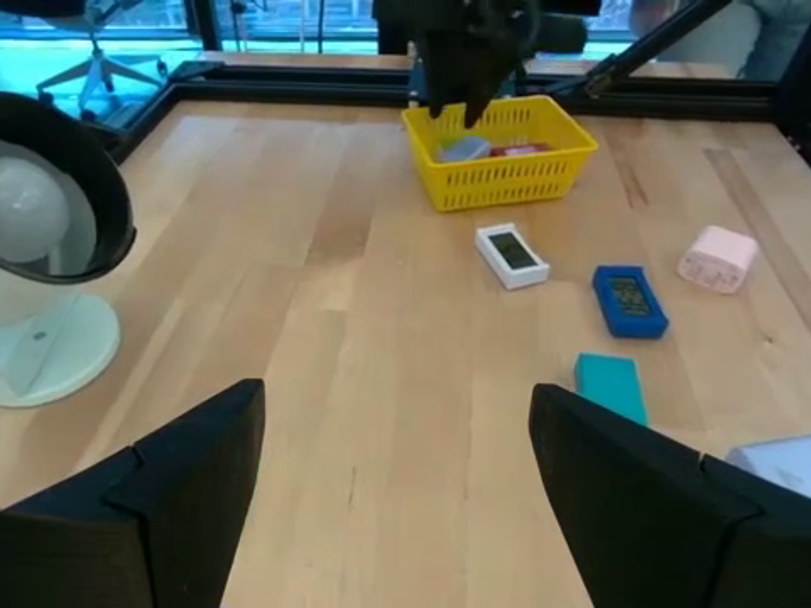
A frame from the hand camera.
How far laterally do the gripper fingers have to travel to be aligned with the teal block?
=> 15.5 cm to the right
Tell me how far into the scene the teal block sits, measured from the camera.
=> 34.4 cm
How far to the side of the end effector does the white lamp-like fixture lie?
=> 19.0 cm to the left
What's the approach-axis offset to the white lamp-like fixture from the fingertips?
=> 18.7 cm
